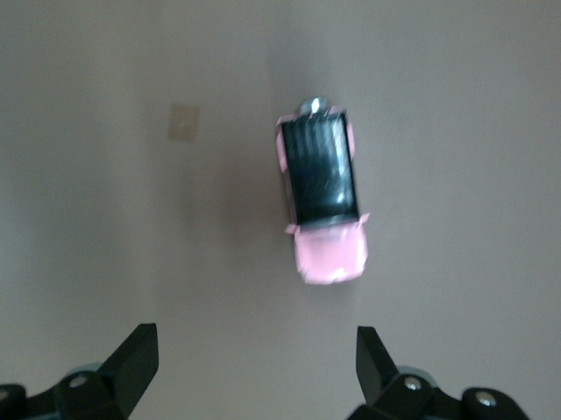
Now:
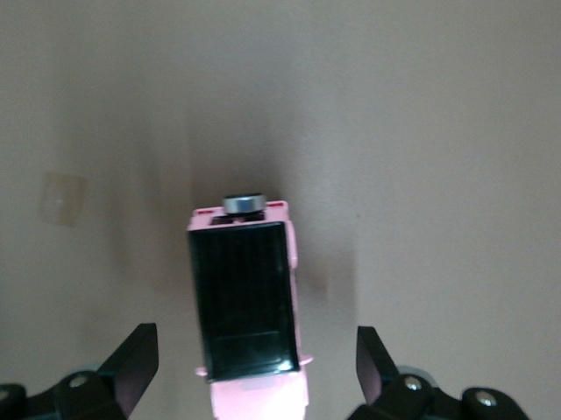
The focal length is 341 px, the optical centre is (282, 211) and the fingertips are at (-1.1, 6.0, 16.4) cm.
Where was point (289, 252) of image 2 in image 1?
[349, 139]
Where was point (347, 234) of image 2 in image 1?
[391, 135]
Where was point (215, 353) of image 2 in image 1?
[302, 205]
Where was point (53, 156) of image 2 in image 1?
[176, 93]
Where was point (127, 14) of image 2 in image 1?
out of view
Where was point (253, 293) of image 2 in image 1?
[326, 160]
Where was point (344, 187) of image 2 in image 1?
[387, 98]
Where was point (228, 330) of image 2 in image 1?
[310, 188]
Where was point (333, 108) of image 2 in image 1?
[376, 35]
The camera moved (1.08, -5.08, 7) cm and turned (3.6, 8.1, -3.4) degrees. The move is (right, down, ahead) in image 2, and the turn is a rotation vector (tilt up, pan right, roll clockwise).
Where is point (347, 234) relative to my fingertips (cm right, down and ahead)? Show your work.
Same point in image 1: (391, 135)
Lens distortion: small
With the camera's turn undone = (391, 135) rotated by (-3.6, -8.1, 3.4) degrees = (342, 164)
Disparity in y = 164 − 234 = -70 px
Pixels from centre = 164 − 211 = -47 px
Depth = (focal length × move down − pixels from centre × move ahead) / disparity = (341 × (-5.08) − (-47) × 7) / (-70) = (-1732.28 − (-329)) / (-70) = -1403.28 / (-70) = 20.0 cm
Right of the camera = (x − centre x) × depth / focal length = (347 − 282) × 20.0 / 341 = 3.8 cm
Down from the camera = (y − centre y) × depth / focal length = (234 − 211) × 20.0 / 341 = 1.3 cm
Offset = (right, down, depth) − fingertips = (3.8, 1.3, 20.0) − (-1.1, 6.0, 16.4) = (4.9, -4.7, 3.6) cm
Between the fingers? no
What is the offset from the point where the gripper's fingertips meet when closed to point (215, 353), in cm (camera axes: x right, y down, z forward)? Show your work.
Same point in image 1: (302, 205)
Lens distortion: small
With the camera's turn undone = (302, 205) rotated by (-3.6, -8.1, 3.4) degrees = (253, 226)
Disparity in y = 226 − 353 = -127 px
Pixels from centre = 226 − 211 = 15 px
Depth = (focal length × move down − pixels from centre × move ahead) / disparity = (341 × (-5.08) − 15 × 7) / (-127) = (-1732.28 − 105) / (-127) = -1837.28 / (-127) = 14.5 cm
Right of the camera = (x − centre x) × depth / focal length = (215 − 282) × 14.5 / 341 = -2.8 cm
Down from the camera = (y − centre y) × depth / focal length = (353 − 211) × 14.5 / 341 = 6.0 cm
Offset = (right, down, depth) − fingertips = (-2.8, 6.0, 14.5) − (-1.1, 6.0, 16.4) = (-1.7, 0.0, -1.9) cm
Between the fingers? yes
